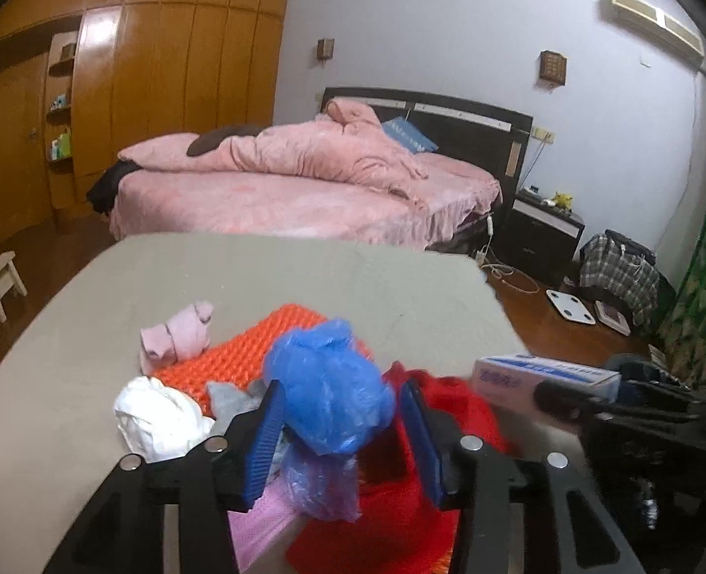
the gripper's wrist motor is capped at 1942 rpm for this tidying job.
Work out how far the point at (223, 333) is from the camera's viewpoint. [millimetres] Digits only. 245
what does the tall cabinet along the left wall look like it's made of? brown wood
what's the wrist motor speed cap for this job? 1942 rpm
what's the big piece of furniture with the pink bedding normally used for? it's a bed, so it's for sleeping on.
Estimate depth: the orange knitted mat seen at (244, 347). [millimetres] Digits only. 214
I'm wondering how far the crumpled blue plastic bag seen at (328, 391) is from the spot seen at (156, 416). [millimetres] Digits only. 86
how far away is the pink cloth seen at (181, 337) from the camera in this shot
[millimetres] Digits only. 187
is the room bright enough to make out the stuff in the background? yes, the room is lit well enough to see the background, though it looks a bit soft.
